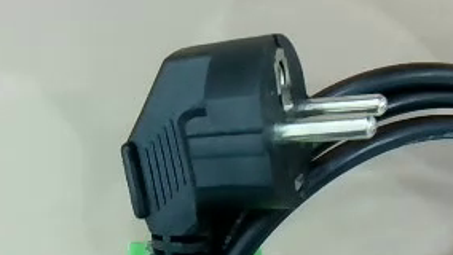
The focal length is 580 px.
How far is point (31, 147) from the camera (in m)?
0.196
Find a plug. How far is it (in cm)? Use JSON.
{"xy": [227, 133], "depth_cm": 11.0}
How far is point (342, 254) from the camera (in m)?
0.210
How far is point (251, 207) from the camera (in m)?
0.120
